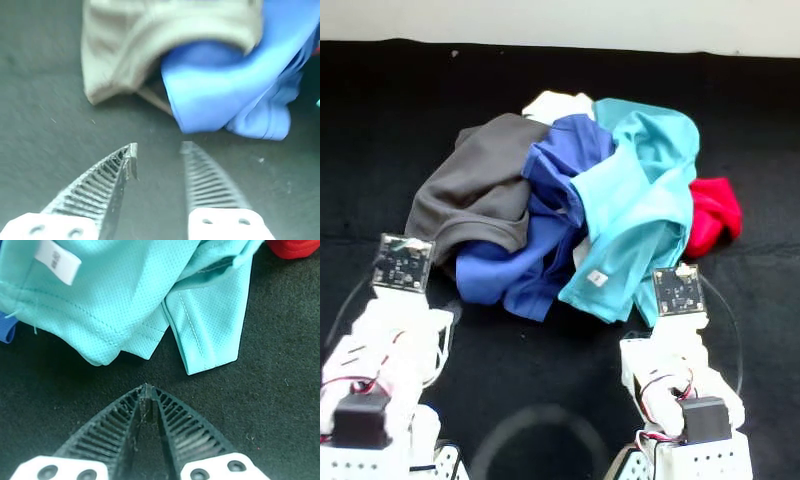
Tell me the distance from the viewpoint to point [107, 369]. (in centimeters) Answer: About 16.3 cm.
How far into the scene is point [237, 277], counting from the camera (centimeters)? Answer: About 15.5 cm.
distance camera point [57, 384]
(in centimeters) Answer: About 16.5 cm.
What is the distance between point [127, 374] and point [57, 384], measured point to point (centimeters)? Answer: About 4.9 cm.
